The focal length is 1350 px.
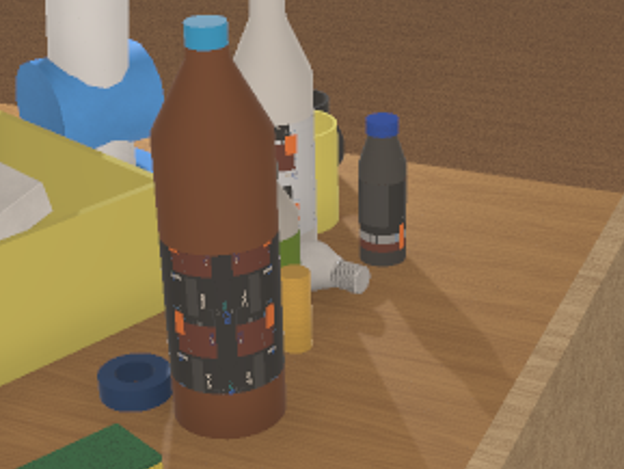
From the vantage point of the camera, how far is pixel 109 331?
3.811 ft

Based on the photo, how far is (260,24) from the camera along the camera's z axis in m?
1.172

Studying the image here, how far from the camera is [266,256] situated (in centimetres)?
96.9

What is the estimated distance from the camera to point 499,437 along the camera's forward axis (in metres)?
0.828

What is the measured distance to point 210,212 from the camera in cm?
93.5

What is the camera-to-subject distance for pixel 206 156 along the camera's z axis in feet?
3.008

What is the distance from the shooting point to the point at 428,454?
3.246 feet

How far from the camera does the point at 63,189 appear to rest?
4.190 feet

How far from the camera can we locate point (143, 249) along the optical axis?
1163 mm

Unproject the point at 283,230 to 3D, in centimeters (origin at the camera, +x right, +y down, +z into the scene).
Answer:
(-2.3, -0.4, 112.2)
